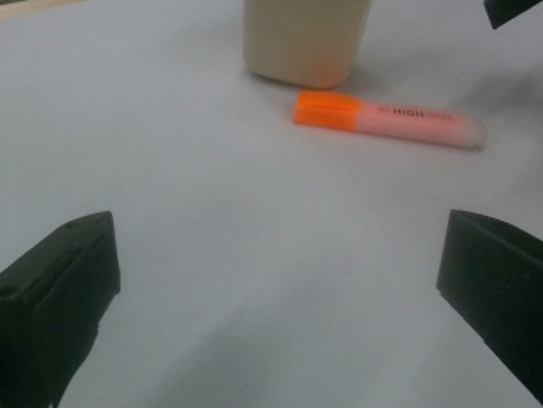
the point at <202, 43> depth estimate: 31 centimeters
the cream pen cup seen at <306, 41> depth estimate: 25 centimeters
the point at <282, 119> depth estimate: 25 centimeters
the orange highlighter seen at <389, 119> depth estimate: 24 centimeters
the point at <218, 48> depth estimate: 31 centimeters
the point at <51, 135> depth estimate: 21 centimeters
